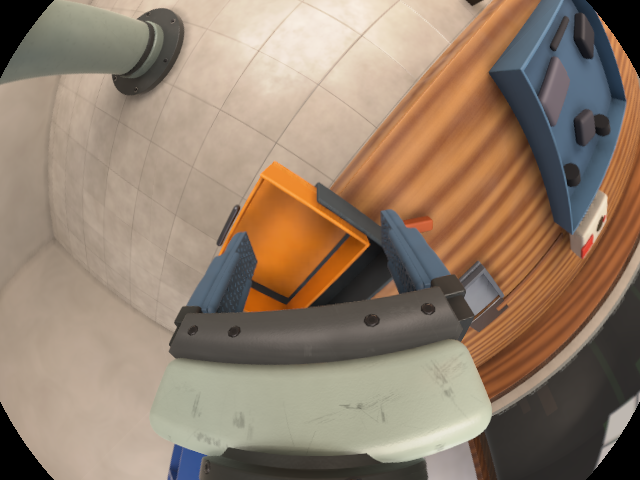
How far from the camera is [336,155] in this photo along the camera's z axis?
865mm

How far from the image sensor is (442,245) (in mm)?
246

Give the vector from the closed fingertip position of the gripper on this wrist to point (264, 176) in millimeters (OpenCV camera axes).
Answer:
(-35, -43, -11)

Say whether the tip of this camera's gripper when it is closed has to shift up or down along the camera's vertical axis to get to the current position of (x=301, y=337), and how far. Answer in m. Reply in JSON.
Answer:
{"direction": "down", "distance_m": 0.030}

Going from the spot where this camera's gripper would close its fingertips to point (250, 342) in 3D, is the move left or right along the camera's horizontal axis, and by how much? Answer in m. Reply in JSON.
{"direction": "left", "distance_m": 0.017}

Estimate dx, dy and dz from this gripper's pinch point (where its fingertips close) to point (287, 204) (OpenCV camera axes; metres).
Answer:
(-0.028, -0.033, 0.053)

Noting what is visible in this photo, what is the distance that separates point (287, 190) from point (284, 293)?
159mm

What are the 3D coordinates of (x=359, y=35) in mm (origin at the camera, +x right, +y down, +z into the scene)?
(160, -829, 586)

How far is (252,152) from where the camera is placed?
847 millimetres

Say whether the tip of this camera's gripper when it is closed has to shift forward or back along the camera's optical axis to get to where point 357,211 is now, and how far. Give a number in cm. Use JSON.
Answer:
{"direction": "forward", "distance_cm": 5.6}

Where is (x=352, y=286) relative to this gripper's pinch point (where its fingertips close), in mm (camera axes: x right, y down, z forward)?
(43, 58, 102)

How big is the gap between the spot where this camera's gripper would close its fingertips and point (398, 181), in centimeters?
11.4

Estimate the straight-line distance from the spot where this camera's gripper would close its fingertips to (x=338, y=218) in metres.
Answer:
0.03

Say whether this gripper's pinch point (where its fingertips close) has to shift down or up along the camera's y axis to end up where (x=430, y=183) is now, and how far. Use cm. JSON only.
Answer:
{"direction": "up", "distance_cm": 5.9}

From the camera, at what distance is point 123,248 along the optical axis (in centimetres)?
108.7

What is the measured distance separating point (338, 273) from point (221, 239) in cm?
11.5

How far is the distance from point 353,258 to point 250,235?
0.372 ft

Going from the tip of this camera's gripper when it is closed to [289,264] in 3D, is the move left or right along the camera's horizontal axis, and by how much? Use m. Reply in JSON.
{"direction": "left", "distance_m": 0.031}

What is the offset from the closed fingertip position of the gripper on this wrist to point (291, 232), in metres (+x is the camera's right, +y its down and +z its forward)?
(-0.026, -0.006, 0.069)

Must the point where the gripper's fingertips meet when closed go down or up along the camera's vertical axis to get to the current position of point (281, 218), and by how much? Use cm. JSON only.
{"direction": "up", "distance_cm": 2.0}
